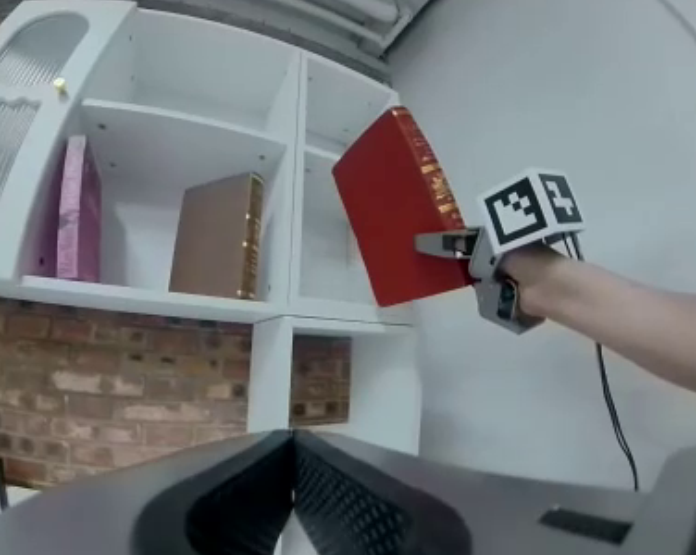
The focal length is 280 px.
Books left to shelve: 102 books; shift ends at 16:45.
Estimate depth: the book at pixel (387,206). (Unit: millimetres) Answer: Roughly 435 millimeters.
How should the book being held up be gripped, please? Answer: Grip it firmly but gently near the spine, keeping the covers closed so the pages don't bend.
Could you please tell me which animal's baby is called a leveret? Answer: A hare
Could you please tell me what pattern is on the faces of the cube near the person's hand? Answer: Black and white square markers
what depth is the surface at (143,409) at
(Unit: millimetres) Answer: Roughly 487 millimeters.
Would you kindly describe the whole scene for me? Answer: A person's arm reaches in from the right, using a hand-held gripper to hold a red book in front of a white shelving unit. Two other books, one pinkish purple and one brown, stand on a shelf to the left. There is a brick surface below the shelves and a plain pale wall on the right.
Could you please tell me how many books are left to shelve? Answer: There are 102 books left to shelve.
